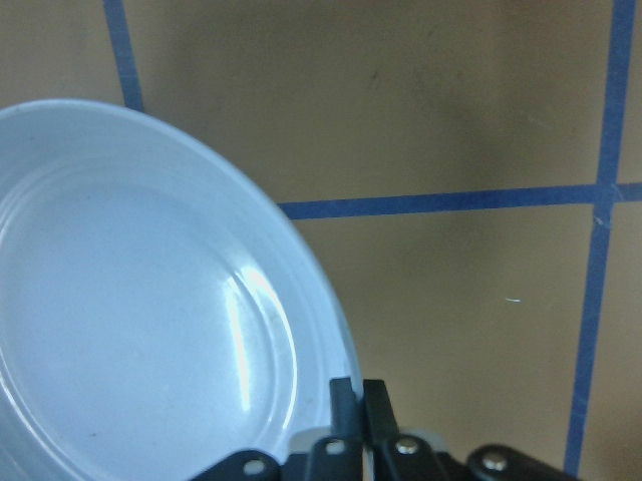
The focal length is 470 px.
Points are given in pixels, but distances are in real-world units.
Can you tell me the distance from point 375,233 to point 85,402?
0.528ft

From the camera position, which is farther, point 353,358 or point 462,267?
point 462,267

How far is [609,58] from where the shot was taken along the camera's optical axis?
0.218 meters

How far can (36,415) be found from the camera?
0.682 feet

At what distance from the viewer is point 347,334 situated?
16.0cm

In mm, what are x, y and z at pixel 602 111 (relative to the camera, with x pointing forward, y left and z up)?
(226, -136, 63)

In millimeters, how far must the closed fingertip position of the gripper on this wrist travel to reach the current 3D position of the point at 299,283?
49

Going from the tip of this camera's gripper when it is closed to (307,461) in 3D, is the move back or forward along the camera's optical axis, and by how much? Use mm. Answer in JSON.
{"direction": "back", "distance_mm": 49}

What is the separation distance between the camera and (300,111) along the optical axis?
0.237 meters

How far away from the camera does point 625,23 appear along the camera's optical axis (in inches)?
8.36

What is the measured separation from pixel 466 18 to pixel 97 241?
192 millimetres

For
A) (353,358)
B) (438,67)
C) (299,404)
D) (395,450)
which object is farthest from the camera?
(438,67)

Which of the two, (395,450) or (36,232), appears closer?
(395,450)

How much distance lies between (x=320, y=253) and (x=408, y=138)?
77mm

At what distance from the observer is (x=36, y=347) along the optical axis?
20.4 centimetres

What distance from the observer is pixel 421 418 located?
0.291m

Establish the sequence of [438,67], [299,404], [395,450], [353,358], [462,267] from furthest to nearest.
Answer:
[462,267] → [438,67] → [299,404] → [353,358] → [395,450]

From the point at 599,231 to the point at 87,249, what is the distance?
0.249 meters

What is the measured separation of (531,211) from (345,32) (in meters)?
0.132

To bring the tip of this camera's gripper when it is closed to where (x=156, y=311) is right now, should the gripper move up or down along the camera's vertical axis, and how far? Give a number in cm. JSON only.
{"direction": "up", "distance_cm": 2.8}

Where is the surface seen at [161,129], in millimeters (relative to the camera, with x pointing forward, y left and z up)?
(172, 60, 41)

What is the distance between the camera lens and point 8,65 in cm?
24.0

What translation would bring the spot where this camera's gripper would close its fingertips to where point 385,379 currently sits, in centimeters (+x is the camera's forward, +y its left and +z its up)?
(12.2, -2.6, -2.6)

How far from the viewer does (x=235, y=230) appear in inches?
7.36

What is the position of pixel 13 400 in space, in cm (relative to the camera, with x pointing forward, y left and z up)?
(20.5, 13.7, -7.1)

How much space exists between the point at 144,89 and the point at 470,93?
0.538 ft

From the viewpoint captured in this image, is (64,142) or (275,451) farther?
(275,451)
